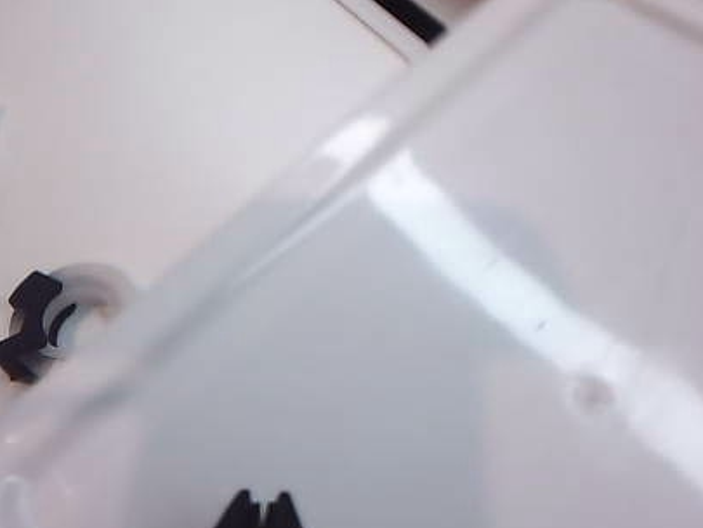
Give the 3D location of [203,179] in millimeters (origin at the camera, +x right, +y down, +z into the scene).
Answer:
(-66, -38, 352)

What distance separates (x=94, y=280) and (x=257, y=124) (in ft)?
0.35

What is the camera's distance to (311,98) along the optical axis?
1.221ft

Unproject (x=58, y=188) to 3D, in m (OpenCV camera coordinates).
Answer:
(-0.134, -0.035, 0.358)

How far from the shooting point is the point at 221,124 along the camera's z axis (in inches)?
14.53

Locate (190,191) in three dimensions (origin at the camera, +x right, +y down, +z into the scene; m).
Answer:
(-0.072, -0.032, 0.350)

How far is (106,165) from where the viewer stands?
362 millimetres

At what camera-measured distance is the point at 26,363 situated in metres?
0.30

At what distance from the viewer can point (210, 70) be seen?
389mm

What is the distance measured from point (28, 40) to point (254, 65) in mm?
128

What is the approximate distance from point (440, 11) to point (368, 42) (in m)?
0.04

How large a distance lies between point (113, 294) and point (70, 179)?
0.257 ft

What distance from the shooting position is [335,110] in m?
0.37

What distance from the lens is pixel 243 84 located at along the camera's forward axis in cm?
38.1

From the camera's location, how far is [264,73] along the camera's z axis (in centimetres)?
38.4

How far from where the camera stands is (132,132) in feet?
1.22

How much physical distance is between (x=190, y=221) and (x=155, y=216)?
0.02 m
